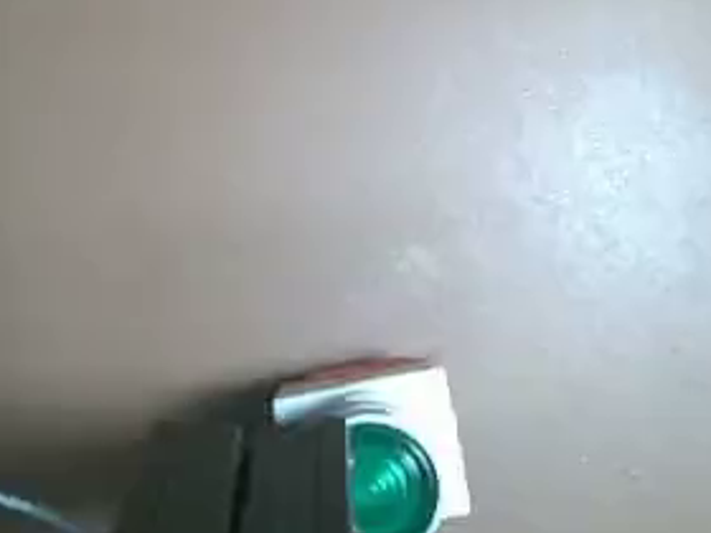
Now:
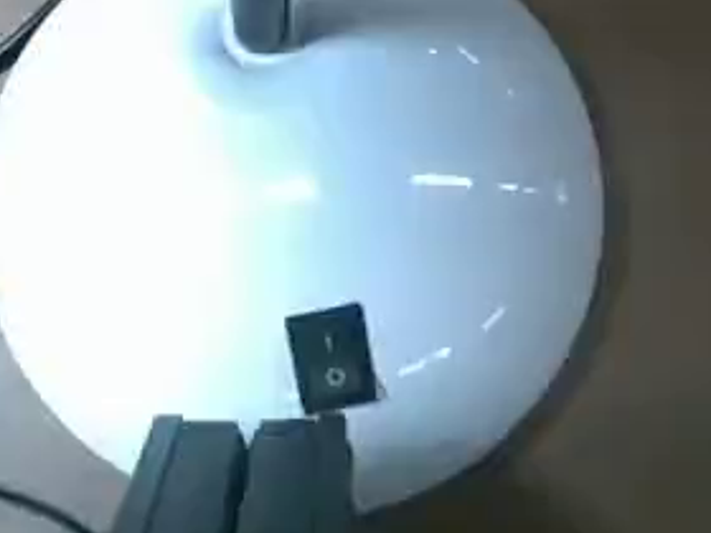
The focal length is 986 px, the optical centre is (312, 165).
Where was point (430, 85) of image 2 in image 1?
out of view
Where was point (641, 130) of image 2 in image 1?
out of view
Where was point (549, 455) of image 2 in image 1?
out of view
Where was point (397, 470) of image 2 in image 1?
out of view
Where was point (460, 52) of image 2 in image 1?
out of view
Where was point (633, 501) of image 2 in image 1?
out of view
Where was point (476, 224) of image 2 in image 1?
out of view
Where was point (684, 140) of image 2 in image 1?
out of view
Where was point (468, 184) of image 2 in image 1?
out of view
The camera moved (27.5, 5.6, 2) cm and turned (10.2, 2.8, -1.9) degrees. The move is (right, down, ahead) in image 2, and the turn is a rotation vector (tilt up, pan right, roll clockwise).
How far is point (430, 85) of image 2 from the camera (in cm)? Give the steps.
Same point in image 1: out of view, so can't triangulate
Depth by eye ≈ 22.4 cm
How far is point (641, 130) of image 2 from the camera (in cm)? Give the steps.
Same point in image 1: out of view, so can't triangulate
Depth by eye ≈ 23.5 cm
